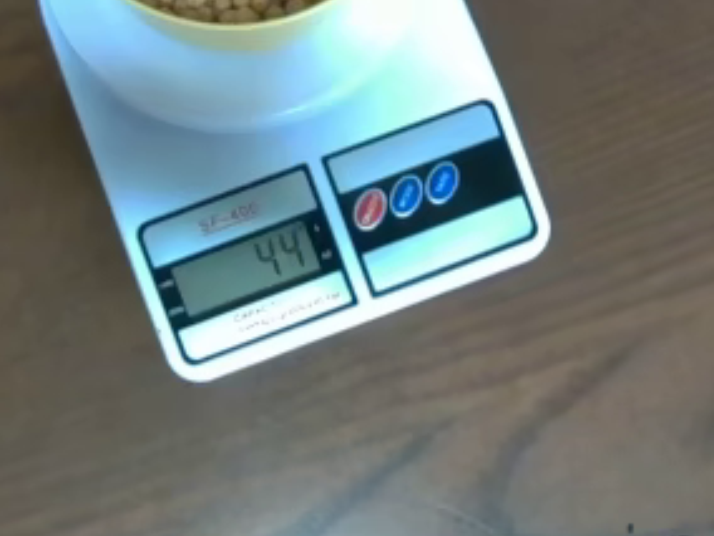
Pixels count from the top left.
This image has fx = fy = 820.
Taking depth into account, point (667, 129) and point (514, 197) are 7.8 cm apart.
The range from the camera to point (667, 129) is 34.7 cm.
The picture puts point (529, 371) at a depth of 32.4 cm.
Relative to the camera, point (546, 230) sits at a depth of 31.8 cm.
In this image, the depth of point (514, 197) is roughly 31.6 cm.
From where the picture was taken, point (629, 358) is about 33.0 cm away.
